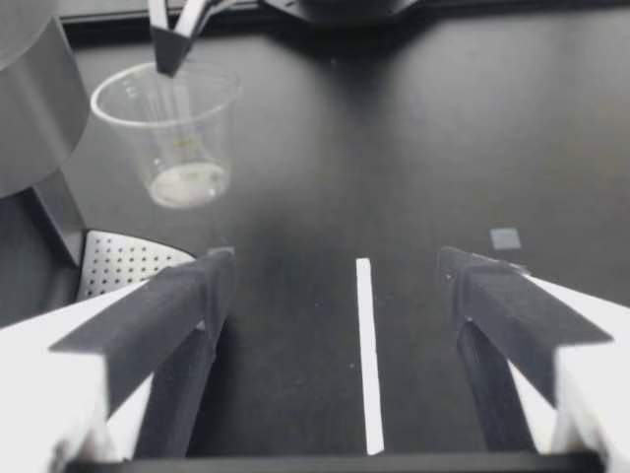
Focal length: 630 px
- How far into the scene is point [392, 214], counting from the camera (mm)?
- Looks like 465 millimetres.
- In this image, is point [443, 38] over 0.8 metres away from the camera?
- Nope
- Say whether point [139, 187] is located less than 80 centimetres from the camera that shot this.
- Yep
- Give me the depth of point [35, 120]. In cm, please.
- It's roughly 23.1 centimetres from the lens.
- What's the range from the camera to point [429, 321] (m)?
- Somewhere near 0.405 metres.
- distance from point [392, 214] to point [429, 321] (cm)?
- My estimate is 9.5 centimetres.
